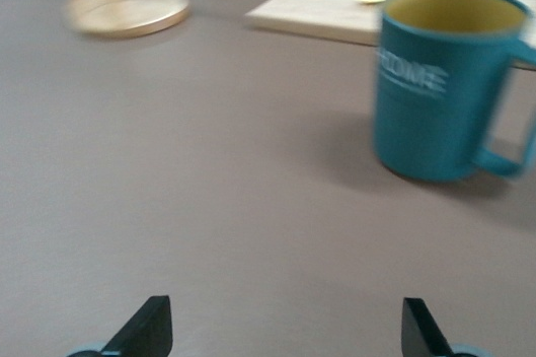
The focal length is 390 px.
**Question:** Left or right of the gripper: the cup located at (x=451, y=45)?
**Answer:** For the cup located at (x=451, y=45), it's right.

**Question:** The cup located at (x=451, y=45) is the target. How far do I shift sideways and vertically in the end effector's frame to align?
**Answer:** It's 3.0 inches to the right and 4.7 inches up in the gripper's frame.

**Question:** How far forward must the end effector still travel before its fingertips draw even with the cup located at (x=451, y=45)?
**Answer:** Looks like 1.2 inches.

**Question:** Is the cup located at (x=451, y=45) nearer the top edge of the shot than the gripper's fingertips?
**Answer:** Yes.

